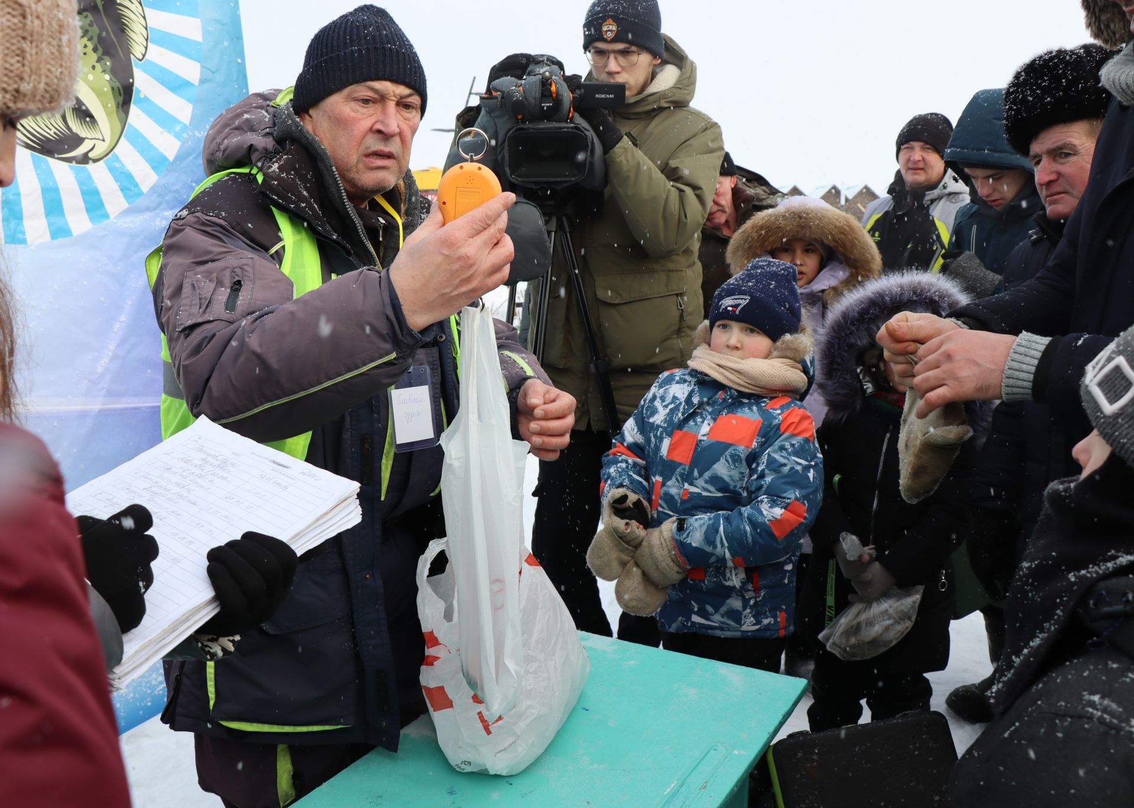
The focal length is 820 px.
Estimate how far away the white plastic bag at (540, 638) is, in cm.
132.9
